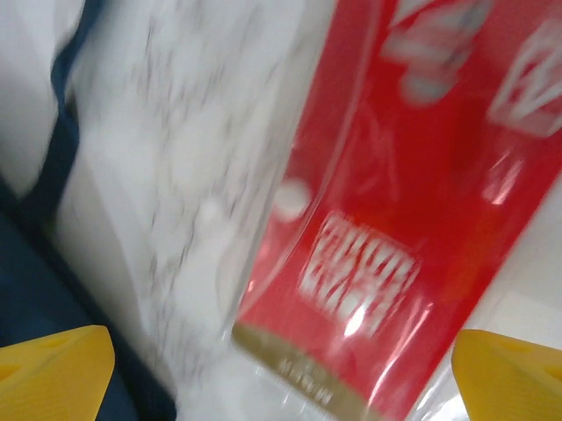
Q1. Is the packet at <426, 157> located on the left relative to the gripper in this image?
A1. No

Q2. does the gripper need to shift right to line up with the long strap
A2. No

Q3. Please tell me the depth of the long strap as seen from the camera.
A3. 23.0cm

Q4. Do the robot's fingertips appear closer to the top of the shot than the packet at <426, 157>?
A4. No

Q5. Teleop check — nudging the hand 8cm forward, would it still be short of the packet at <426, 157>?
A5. No

